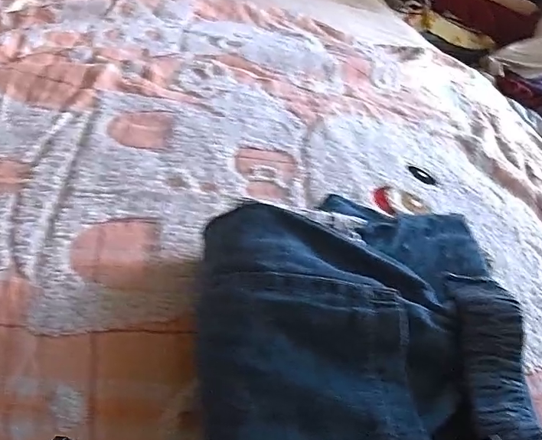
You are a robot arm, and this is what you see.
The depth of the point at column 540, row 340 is 11 inches.
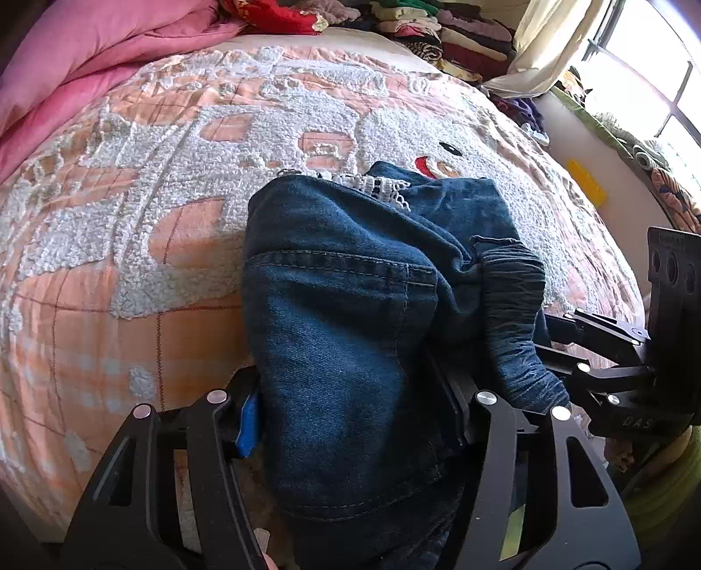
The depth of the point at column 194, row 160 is 7 inches.
